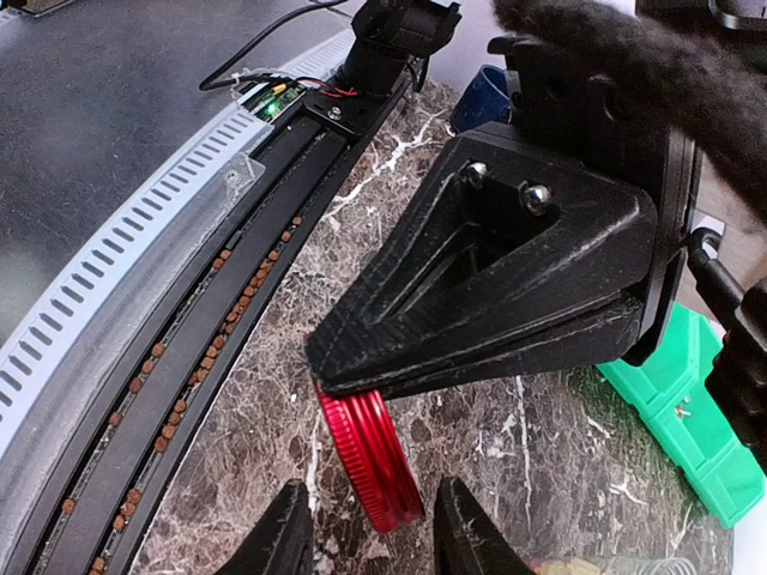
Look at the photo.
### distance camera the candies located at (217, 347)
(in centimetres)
24.1 cm

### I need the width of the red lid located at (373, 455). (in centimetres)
1.3 cm

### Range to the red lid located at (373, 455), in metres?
0.083 m

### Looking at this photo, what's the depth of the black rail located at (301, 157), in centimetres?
35.4 cm

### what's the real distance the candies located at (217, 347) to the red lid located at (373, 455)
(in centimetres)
18.4 cm

